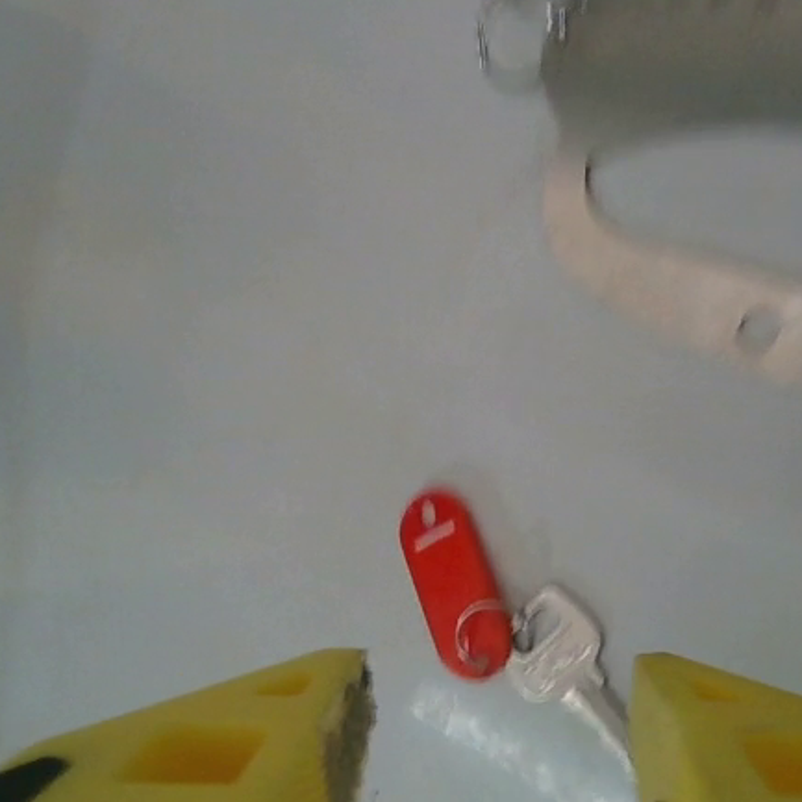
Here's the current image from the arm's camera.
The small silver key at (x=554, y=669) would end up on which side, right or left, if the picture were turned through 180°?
left

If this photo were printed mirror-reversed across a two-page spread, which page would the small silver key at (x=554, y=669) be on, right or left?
left

